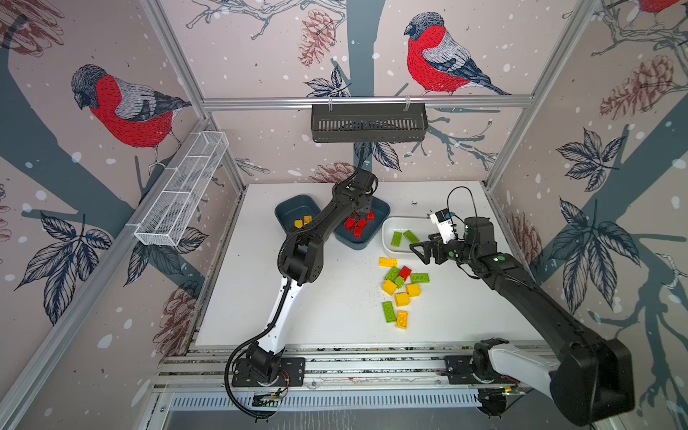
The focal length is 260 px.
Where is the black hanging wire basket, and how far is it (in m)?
(407, 121), 0.974 m
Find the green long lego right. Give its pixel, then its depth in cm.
(416, 278), 93.5 cm
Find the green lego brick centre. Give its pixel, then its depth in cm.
(392, 275), 94.1 cm
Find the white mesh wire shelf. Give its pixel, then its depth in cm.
(181, 195), 78.8 cm
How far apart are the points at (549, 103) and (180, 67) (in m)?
1.266
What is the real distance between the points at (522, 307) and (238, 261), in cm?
92.0
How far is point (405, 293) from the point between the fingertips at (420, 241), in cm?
19.7
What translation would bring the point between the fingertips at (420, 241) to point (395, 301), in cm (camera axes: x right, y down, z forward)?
-6.8, 20.9, 5.3
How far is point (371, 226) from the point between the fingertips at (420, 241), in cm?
25.4
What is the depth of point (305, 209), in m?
1.145
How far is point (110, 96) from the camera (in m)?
0.632
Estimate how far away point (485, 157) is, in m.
1.189
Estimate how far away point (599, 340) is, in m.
0.420
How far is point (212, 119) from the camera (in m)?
1.012
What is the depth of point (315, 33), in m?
0.832
